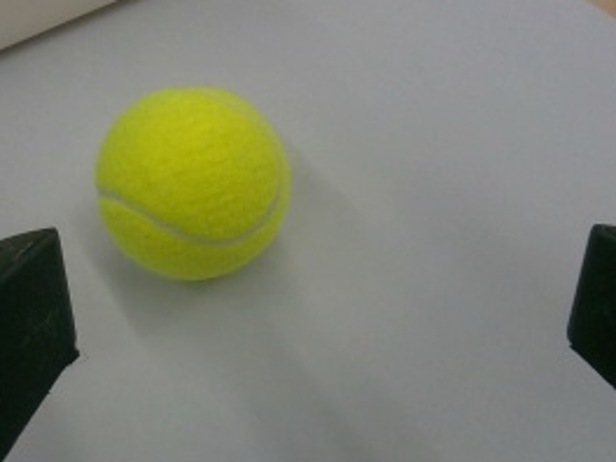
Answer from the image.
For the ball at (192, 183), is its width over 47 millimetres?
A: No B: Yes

B

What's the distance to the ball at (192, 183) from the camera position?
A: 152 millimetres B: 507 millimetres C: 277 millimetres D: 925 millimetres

A

